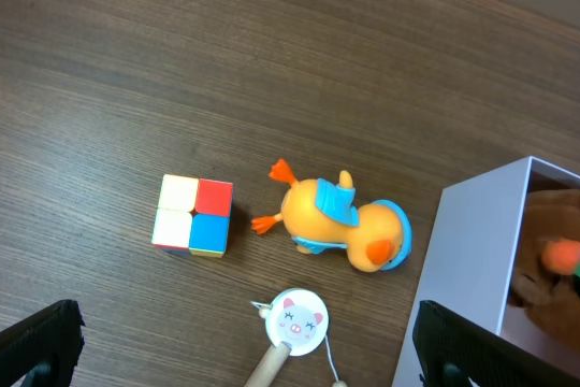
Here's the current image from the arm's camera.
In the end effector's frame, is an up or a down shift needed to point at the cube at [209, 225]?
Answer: down
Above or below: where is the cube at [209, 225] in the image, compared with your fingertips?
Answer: above
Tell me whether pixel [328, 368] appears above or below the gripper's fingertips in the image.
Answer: below
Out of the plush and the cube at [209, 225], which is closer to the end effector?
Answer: the cube
